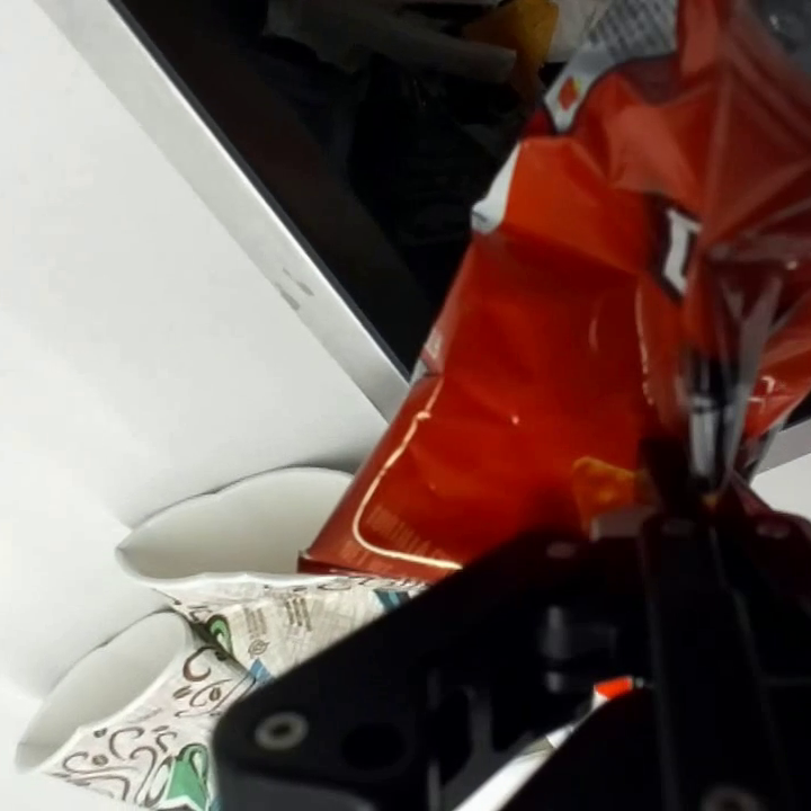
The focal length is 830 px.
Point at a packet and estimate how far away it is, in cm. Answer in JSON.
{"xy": [774, 148], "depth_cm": 11.9}
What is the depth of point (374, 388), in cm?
30.6
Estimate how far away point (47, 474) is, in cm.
31.8
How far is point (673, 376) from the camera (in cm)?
13.8
